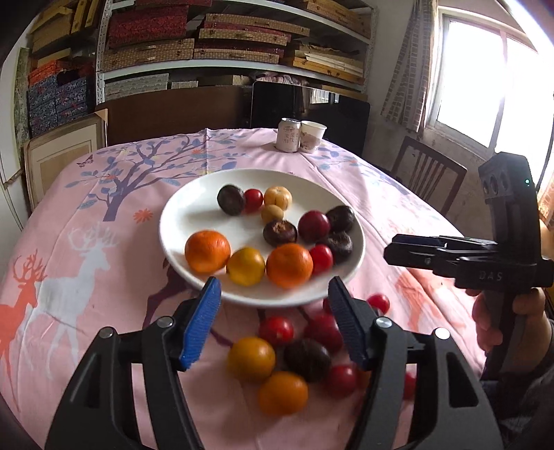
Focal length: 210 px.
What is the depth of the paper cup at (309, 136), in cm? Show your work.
Physical size ≈ 6.1 cm
Edges: (300, 135), (322, 139)
Size in the image = √((322 − 300)² + (139 − 135)²) = 22 px
Depth = focal length × physical size / size in the image = 210 × 6.1 / 22 = 58.2 cm
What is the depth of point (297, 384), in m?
0.118
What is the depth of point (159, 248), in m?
0.237
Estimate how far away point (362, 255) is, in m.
0.226
